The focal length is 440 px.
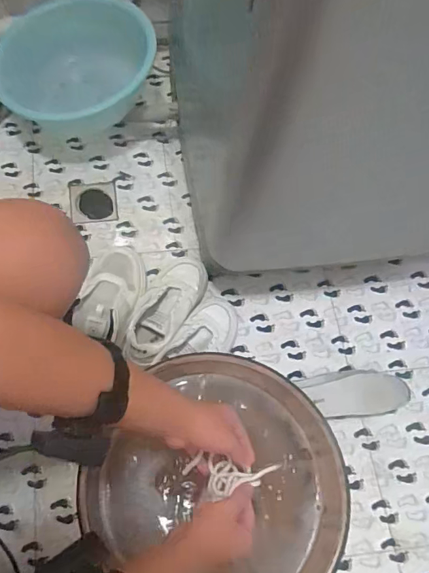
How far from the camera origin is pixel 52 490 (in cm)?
71.4

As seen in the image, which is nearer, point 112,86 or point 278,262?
point 278,262

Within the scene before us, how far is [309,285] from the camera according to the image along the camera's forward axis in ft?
3.071

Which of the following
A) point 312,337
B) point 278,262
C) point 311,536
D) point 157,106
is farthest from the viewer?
point 157,106

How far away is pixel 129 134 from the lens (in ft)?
3.360

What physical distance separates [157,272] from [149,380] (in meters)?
0.466

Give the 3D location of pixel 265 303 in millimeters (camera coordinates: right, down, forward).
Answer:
(97, 39, 912)

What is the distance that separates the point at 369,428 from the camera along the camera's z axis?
0.823 m

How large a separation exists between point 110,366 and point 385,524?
25.45 inches

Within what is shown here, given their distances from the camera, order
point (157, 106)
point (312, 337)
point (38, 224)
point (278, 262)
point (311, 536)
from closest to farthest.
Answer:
point (38, 224) < point (311, 536) < point (278, 262) < point (312, 337) < point (157, 106)

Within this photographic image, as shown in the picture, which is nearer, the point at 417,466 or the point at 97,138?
the point at 417,466

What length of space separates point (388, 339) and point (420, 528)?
1.113ft

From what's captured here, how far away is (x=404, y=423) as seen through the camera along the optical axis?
2.774 feet

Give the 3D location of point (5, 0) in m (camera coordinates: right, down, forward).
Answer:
(-0.458, -0.618, 0.939)

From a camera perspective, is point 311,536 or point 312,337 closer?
point 311,536

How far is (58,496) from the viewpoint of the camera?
0.712m

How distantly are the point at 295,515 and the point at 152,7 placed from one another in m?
1.119

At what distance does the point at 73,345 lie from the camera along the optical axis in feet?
1.187

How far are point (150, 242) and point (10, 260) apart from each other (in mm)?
608

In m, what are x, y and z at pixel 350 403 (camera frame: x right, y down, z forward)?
(0.247, 0.220, 0.834)

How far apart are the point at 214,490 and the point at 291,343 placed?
15.38 inches

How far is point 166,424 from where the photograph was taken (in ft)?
1.509

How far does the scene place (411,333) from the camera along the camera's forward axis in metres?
0.921
